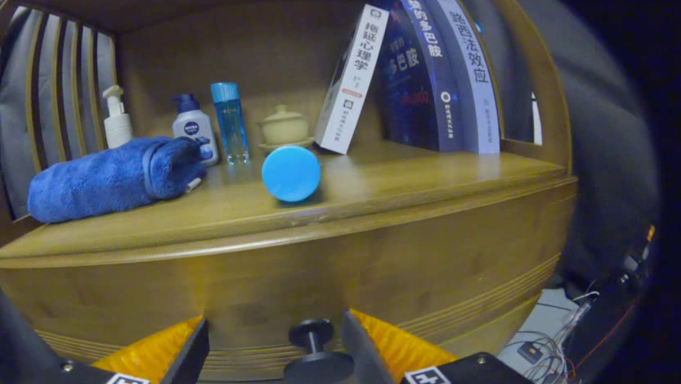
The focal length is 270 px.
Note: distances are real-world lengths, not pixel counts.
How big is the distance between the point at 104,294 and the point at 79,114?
1.056 ft

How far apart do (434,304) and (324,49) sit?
48.5 centimetres

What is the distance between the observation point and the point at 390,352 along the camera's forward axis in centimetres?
9.4

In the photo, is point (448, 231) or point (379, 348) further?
point (448, 231)

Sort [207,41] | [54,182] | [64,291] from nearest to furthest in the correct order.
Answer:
[64,291], [54,182], [207,41]

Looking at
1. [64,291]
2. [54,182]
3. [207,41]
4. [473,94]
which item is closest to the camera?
[64,291]

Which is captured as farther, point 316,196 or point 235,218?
point 316,196

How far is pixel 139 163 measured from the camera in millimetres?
162

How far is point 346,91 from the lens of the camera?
300 millimetres

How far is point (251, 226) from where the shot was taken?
124mm

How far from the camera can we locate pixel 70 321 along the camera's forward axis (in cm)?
9.2

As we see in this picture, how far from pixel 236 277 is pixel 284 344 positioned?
6.2 cm

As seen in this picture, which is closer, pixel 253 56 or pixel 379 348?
pixel 379 348

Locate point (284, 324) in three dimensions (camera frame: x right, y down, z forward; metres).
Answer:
(-0.028, 0.085, 0.130)

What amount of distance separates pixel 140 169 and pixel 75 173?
0.223 feet

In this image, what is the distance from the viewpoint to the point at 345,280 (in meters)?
0.133

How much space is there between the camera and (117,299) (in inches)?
3.99

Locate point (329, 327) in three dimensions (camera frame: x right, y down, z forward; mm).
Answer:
(-2, 86, 134)

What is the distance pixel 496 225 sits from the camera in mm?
156

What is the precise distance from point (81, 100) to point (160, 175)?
27.2 centimetres

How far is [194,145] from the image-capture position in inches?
10.21

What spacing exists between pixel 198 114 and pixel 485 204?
385 millimetres

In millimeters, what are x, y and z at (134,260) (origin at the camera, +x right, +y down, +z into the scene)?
(-102, 39, 101)
